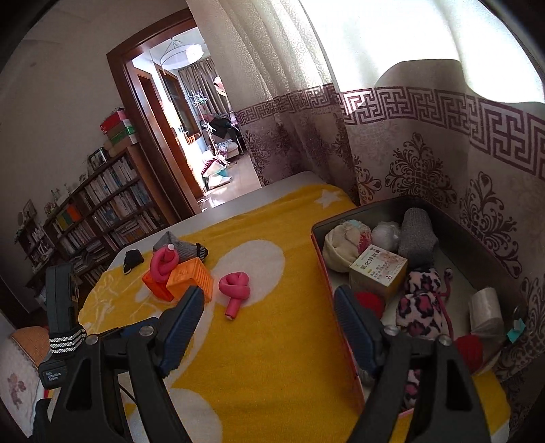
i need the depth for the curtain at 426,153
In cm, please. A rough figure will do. 22
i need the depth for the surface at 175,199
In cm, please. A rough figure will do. 174
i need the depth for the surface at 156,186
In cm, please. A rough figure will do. 157
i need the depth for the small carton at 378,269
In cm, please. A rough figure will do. 19
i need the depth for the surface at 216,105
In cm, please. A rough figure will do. 383
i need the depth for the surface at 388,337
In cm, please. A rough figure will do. 7
